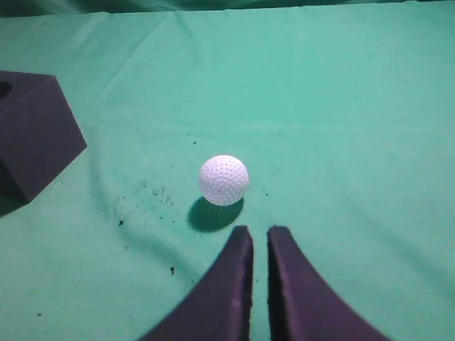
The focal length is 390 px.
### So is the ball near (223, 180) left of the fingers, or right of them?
Left.

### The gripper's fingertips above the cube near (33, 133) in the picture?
No.

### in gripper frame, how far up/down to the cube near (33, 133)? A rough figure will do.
6 cm down.

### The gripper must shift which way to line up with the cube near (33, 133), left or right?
Left.

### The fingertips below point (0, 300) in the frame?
No.

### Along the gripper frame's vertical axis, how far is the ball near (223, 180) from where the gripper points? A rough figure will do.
7 cm down.

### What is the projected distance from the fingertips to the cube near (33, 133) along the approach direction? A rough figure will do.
21 cm.

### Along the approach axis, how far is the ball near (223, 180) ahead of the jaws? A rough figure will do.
15 cm.

